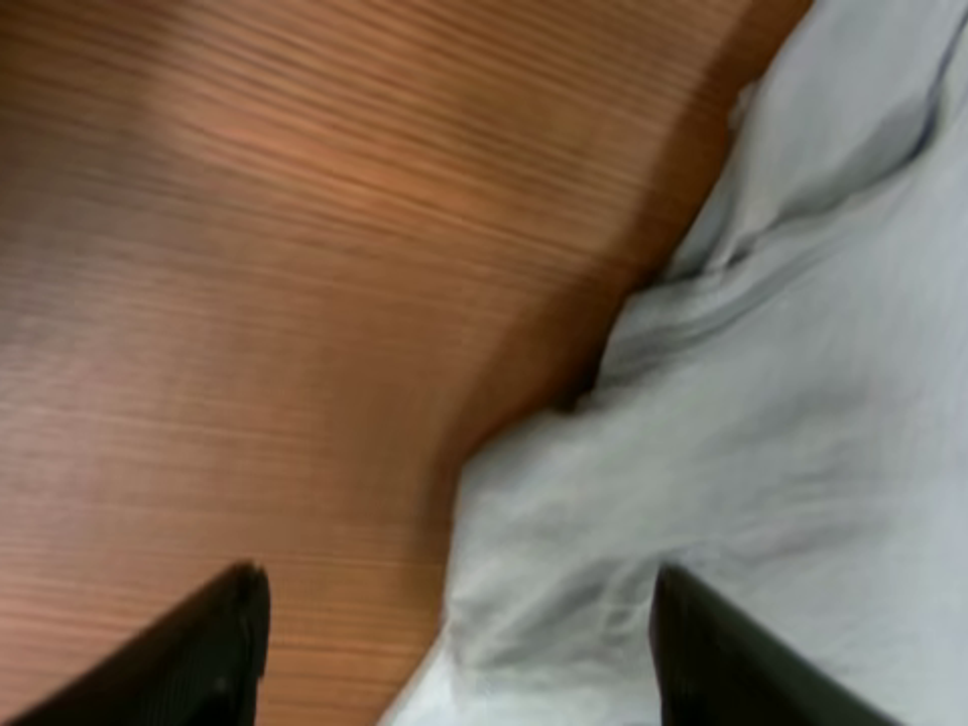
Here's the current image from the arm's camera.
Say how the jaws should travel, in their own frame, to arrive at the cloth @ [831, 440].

Right: 11.6 centimetres, down: 3.9 centimetres, forward: 10.2 centimetres.

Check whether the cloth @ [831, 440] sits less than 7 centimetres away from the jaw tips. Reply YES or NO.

NO.

